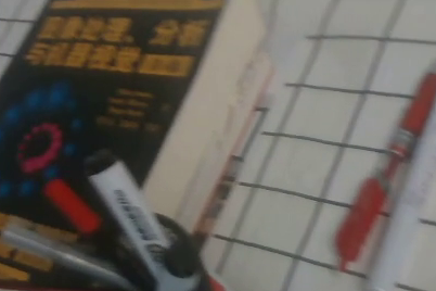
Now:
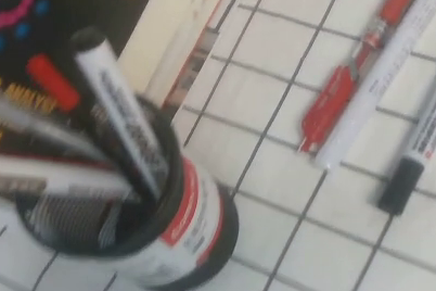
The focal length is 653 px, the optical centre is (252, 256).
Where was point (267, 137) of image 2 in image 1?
[302, 259]
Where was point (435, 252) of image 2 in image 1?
out of view
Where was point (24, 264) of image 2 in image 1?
out of view
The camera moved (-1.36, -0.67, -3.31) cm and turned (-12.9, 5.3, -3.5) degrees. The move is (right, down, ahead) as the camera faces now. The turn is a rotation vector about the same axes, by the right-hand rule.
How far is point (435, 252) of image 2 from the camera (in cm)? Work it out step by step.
In image 1: out of view, so can't triangulate
Depth ≈ 35.8 cm
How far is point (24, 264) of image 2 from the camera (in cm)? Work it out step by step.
In image 1: out of view, so can't triangulate
Depth ≈ 43.9 cm
